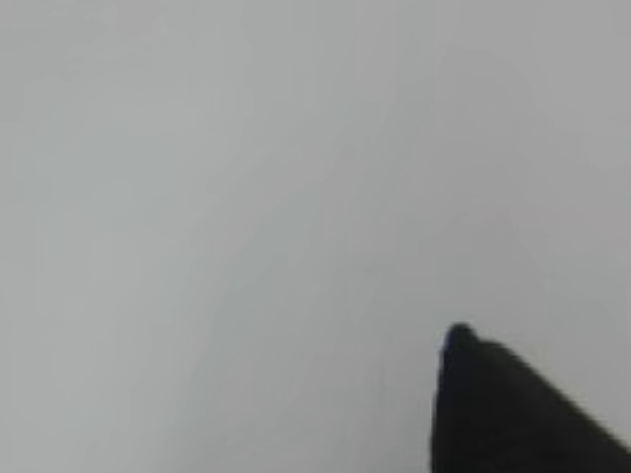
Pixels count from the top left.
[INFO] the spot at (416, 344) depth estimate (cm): 37.8
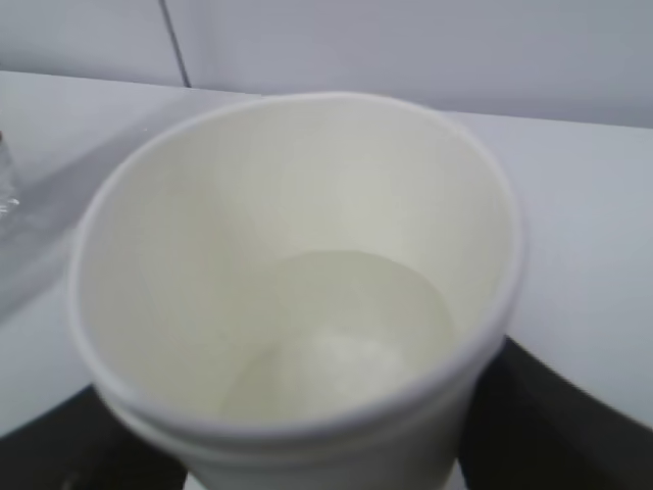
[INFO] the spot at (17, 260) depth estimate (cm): 28.5
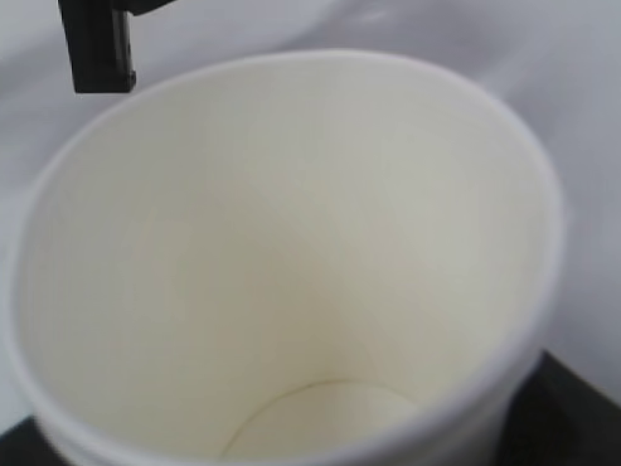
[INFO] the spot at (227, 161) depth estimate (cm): 11.5
